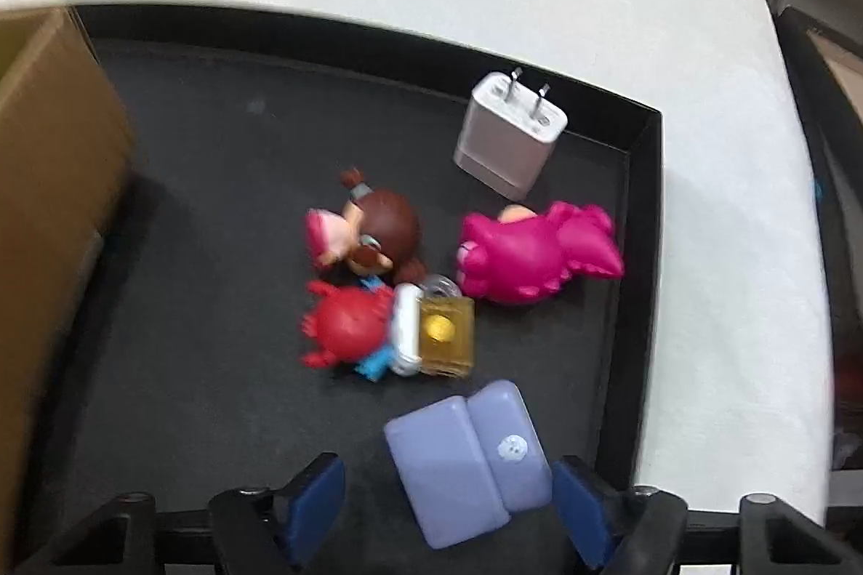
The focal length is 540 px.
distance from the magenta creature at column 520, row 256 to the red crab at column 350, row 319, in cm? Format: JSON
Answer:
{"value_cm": 6.2}
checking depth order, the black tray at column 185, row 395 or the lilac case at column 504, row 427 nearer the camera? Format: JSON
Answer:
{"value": "lilac case"}
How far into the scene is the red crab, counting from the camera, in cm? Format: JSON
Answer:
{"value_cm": 17.7}
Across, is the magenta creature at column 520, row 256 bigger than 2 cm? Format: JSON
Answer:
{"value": true}
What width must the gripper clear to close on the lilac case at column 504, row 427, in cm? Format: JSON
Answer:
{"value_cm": 1.6}
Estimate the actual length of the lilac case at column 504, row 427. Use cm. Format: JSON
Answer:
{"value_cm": 3.8}
